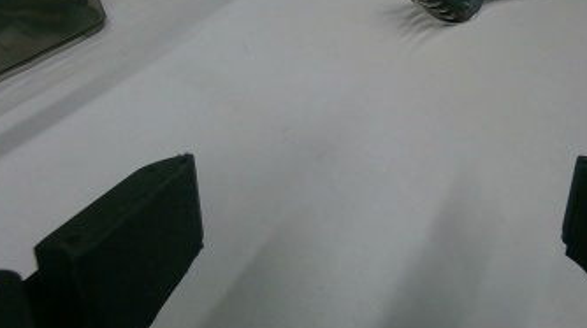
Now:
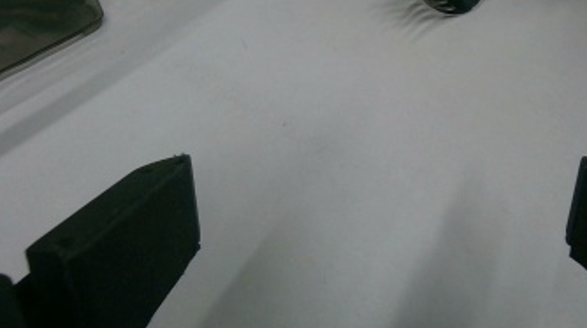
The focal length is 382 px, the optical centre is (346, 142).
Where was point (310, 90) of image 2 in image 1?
[310, 95]
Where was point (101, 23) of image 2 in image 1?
[103, 25]
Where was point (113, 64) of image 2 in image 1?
[114, 66]
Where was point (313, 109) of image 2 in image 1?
[313, 115]
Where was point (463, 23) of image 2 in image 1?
[462, 31]
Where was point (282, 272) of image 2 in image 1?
[279, 278]
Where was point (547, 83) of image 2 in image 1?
[545, 92]
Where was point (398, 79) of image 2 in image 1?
[397, 86]
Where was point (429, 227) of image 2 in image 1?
[426, 234]
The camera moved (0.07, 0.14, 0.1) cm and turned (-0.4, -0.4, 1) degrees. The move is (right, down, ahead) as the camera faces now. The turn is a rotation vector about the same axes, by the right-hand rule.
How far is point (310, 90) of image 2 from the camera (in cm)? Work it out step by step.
Same point in image 1: (310, 95)
Lens distortion: small
Without the rotation = (310, 95) rotated by (0.4, 0.4, -1) degrees = (312, 93)
Disparity in y = 93 - 90 = 3 px, too small to triangulate
Estimated depth ≈ 16.1 cm
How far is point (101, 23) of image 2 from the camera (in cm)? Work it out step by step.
Same point in image 1: (103, 25)
Lens distortion: small
Without the rotation = (103, 25) rotated by (0.4, 0.4, -1) degrees = (104, 27)
Disparity in y = 27 - 23 = 4 px, too small to triangulate
Estimated depth ≈ 16.8 cm
